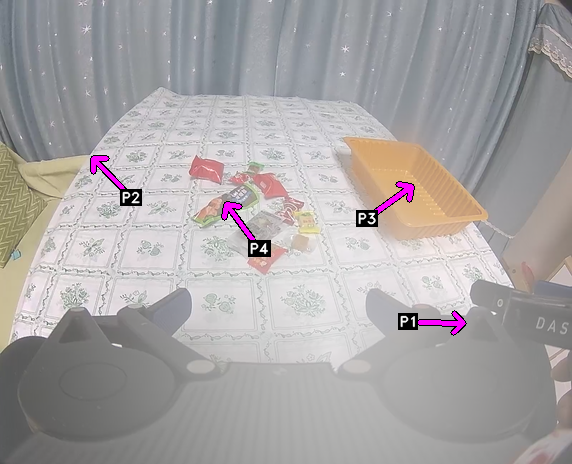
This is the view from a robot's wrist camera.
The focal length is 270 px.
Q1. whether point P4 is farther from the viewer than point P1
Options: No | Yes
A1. Yes

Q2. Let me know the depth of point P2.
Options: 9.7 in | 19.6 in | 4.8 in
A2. 19.6 in

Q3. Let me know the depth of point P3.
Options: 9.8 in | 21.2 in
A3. 21.2 in

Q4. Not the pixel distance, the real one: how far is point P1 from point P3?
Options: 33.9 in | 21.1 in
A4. 21.1 in

